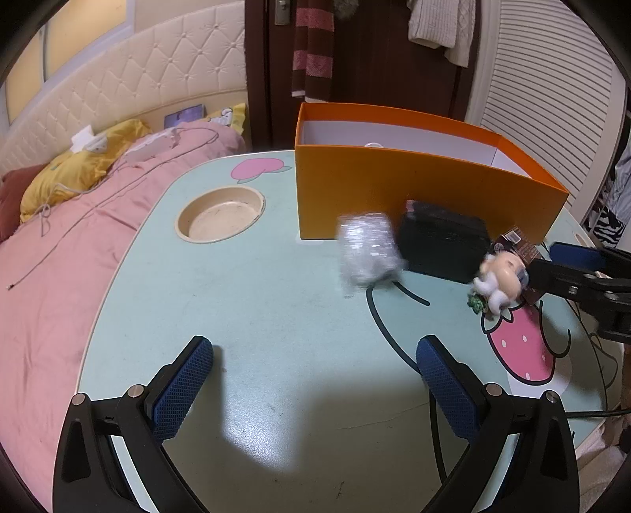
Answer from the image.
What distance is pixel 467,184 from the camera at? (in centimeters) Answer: 12.5 centimeters.
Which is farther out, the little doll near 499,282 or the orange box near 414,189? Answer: The orange box.
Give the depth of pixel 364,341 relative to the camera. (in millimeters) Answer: 116 millimeters.
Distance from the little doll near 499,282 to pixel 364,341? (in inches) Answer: 3.3 inches.
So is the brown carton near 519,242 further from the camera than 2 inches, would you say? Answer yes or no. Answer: Yes.
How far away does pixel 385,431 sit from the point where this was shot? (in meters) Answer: 0.086 meters.
